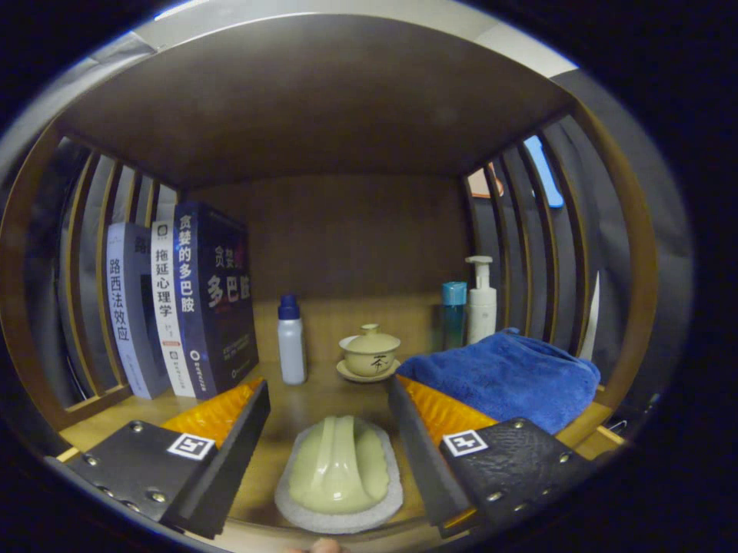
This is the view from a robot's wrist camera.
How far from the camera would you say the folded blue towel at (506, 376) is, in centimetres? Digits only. 18.3
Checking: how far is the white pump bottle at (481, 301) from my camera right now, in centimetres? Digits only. 34.4
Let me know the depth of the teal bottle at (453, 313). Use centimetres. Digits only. 34.5
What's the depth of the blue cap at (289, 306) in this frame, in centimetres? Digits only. 30.0
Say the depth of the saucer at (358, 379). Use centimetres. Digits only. 29.0
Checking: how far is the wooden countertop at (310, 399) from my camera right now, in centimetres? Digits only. 25.3
